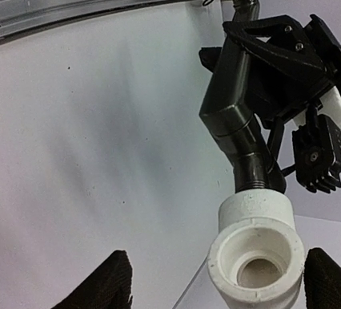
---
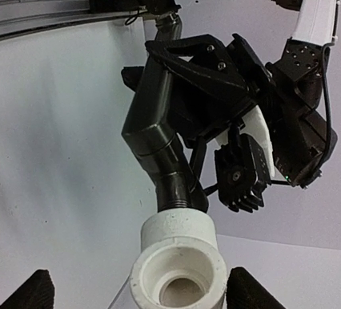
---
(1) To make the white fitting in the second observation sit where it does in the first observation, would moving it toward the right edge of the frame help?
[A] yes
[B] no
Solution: A
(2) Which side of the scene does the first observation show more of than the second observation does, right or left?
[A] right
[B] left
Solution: B
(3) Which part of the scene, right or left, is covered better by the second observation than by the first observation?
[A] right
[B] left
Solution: A
